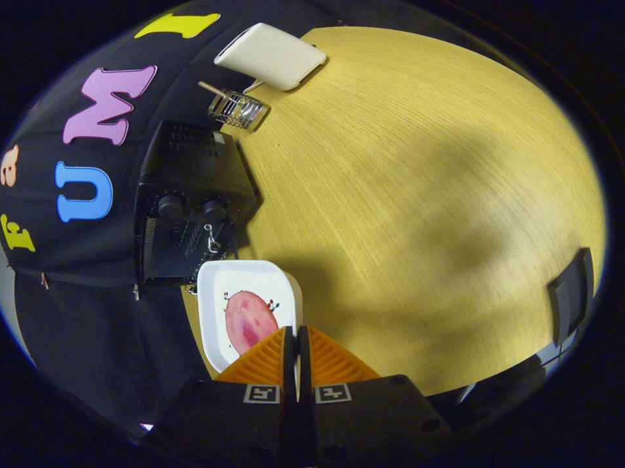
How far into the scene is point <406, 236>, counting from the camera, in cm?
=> About 18.1 cm from the camera.
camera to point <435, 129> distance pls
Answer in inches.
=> I'd estimate 6.0 in.
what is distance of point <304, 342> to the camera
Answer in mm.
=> Around 113 mm.
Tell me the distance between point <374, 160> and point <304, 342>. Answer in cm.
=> Looks like 19.7 cm.
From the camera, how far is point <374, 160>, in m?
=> Close to 0.202 m.
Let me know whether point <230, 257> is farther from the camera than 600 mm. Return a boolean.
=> False
